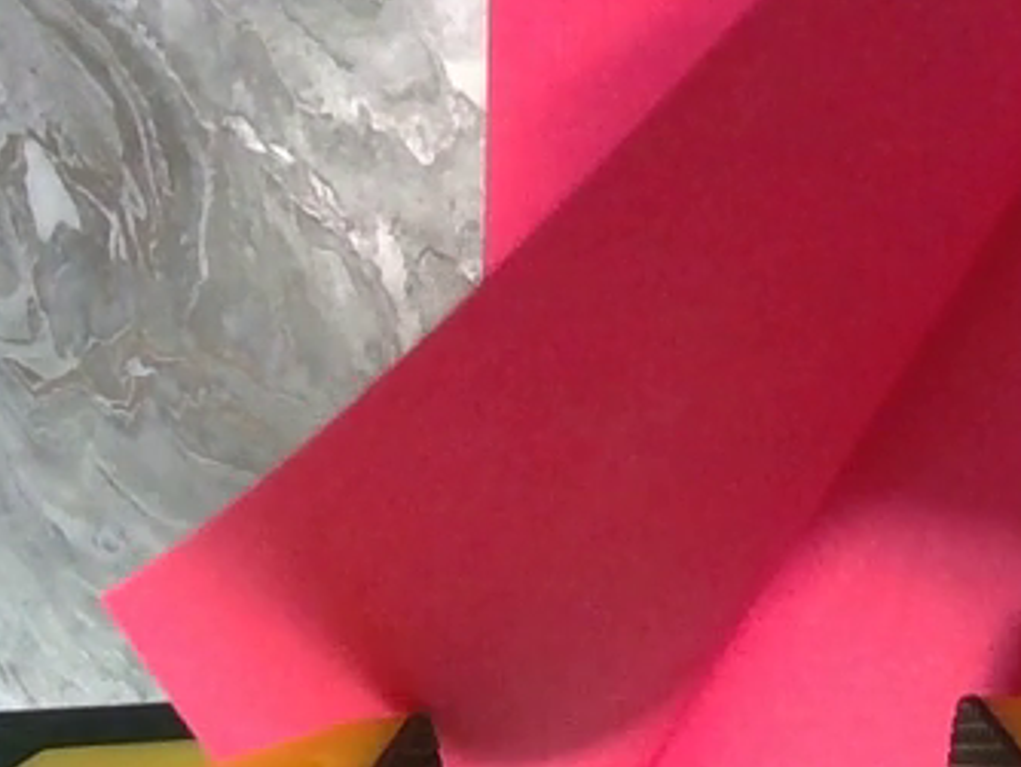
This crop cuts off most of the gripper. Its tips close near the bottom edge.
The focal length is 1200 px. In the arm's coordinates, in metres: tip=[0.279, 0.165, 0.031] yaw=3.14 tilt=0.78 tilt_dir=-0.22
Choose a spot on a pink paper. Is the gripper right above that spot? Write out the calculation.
Pink paper: at (536, 530)
Where the gripper would land: (793, 692)
Offset right in the image ~ -0.005 m
Offset up in the image ~ 0.021 m
Image right, in the arm's axes = (cos(yaw), sin(yaw)) = (cos(3.14), sin(3.14)) = (-1.000, 0.002)
Image up, in the arm's axes = (-sin(yaw), cos(yaw)) = (-0.002, -1.000)
Move = offset right * image right + offset up * image up = -0.005 * (-1.000, 0.002) + 0.021 * (-0.002, -1.000) = (0.005, -0.021) m
Goal = tip + move = (0.279, 0.165) + (0.005, -0.021) = (0.284, 0.144) m
Distance to move = sqrt(0.005**2 + (-0.021)**2) = 0.022 m
Lined up (within 0.02 m)? 0.022 >= 0.02, so no
